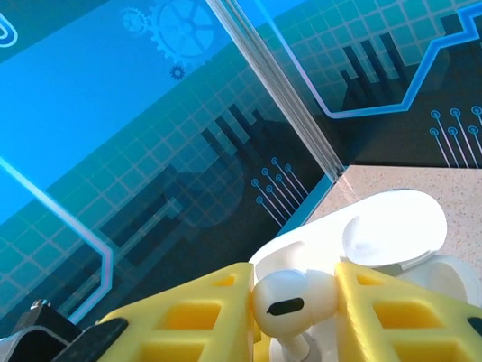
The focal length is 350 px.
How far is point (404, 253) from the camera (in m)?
0.10
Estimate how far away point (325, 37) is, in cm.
68.1
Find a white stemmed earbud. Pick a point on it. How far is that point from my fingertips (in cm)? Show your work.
Where the fingertips would meet: at (294, 281), depth ~ 9.3 cm
White stemmed earbud: at (293, 300), depth ~ 8.0 cm
Forward = object depth - fingertip depth = 8.0 - 9.3 = -1.3 cm
Right of the fingertips ~ -0.1 cm
Down from the fingertips ~ -0.1 cm
Total distance = sqrt(forward**2 + right**2 + down**2) = sqrt((-1.3)**2 + (-0.1)**2 + (-0.1)**2) = 1.3 cm
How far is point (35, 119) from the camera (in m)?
0.58
